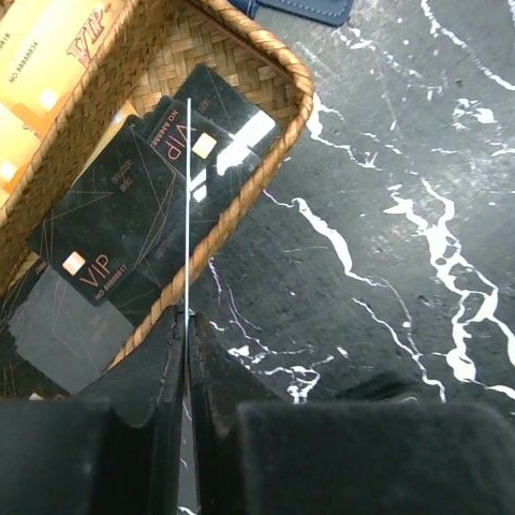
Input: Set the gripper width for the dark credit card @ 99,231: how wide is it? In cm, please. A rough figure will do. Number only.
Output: 5
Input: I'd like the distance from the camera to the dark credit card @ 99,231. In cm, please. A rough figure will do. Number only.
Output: 25
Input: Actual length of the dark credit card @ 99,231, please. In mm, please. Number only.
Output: 83
